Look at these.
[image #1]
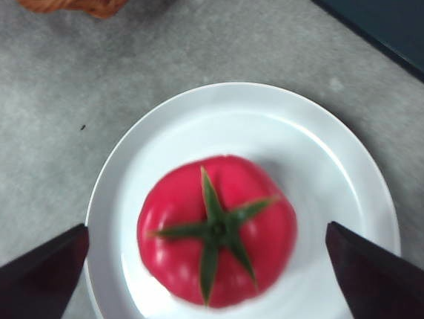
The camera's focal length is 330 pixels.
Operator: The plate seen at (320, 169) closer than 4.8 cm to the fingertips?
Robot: nope
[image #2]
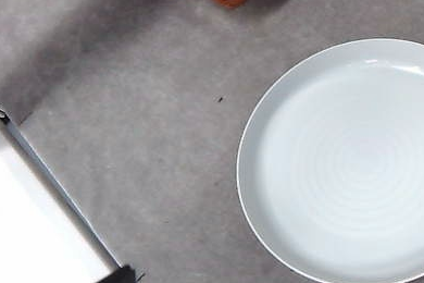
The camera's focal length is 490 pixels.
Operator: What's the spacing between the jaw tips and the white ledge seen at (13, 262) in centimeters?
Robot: 39.1 cm
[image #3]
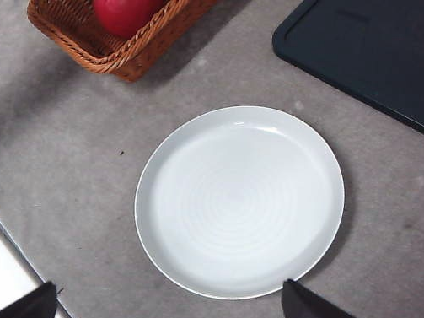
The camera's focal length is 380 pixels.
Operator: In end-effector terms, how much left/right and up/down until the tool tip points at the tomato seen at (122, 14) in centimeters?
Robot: left 5.1 cm, then up 11.2 cm
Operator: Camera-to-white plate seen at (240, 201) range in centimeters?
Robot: 35.0 cm
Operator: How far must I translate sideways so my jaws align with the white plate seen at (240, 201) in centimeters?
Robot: right 6.5 cm
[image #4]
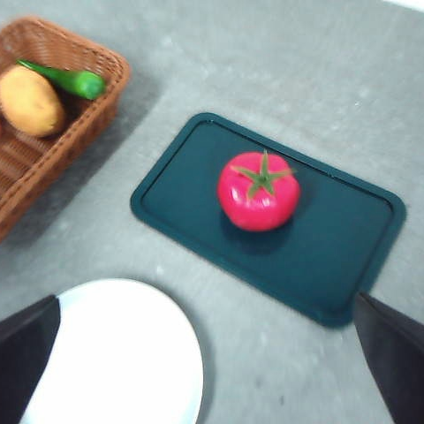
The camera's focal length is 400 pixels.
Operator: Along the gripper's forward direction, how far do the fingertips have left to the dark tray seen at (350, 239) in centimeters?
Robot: 26.6 cm
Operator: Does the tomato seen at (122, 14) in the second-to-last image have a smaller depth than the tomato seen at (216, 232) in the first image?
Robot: nope
